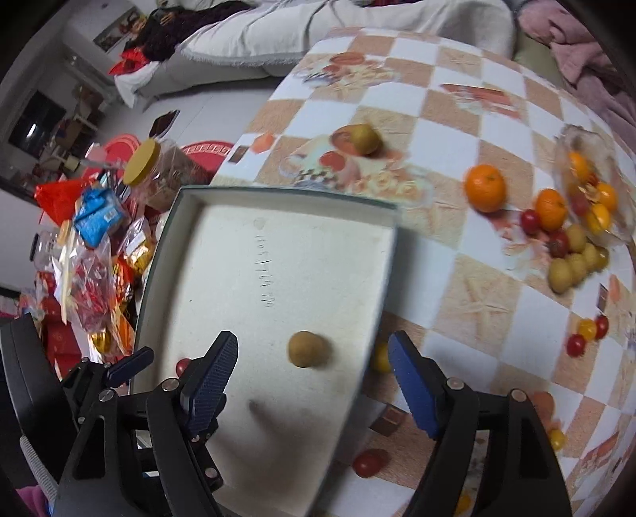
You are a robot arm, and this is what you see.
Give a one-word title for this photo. Fruit
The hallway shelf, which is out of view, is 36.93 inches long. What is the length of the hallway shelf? 36.93 inches
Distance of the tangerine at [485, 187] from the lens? ~0.139 meters.
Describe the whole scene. A black gripper with two fingers reaches over a shallow white tray on a table with a patterned, checkered cloth. Small round fruits are scattered around, some in a clear bowl, with a pile of packaged items on the left. Behind the table there is a light-coloured covered seat or bed with clothes on it.
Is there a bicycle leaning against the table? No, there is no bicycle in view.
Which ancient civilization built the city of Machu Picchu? The Inca civilization built Machu Picchu.
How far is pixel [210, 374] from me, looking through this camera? ~0.081 meters.
